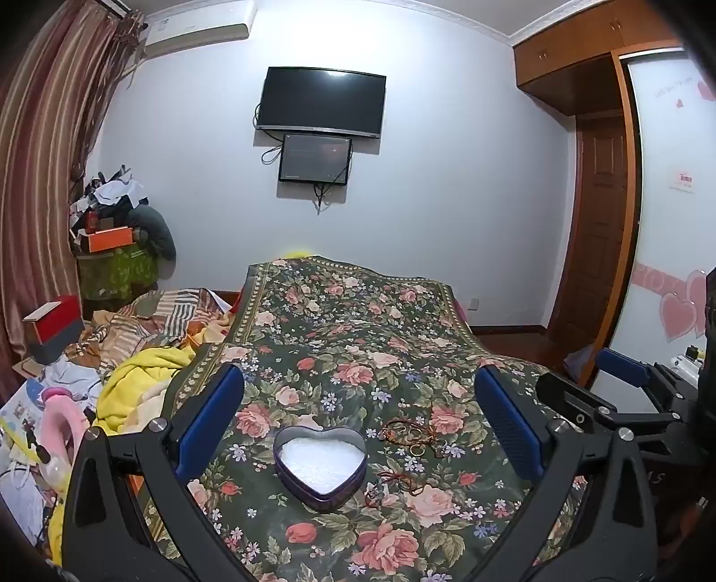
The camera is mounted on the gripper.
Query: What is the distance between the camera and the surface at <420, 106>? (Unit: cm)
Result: 146.2 centimeters
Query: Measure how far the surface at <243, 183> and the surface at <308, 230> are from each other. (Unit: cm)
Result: 50.4 centimeters
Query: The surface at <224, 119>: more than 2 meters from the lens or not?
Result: No
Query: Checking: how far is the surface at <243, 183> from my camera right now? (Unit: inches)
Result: 58.0 inches
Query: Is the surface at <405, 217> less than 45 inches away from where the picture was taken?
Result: No
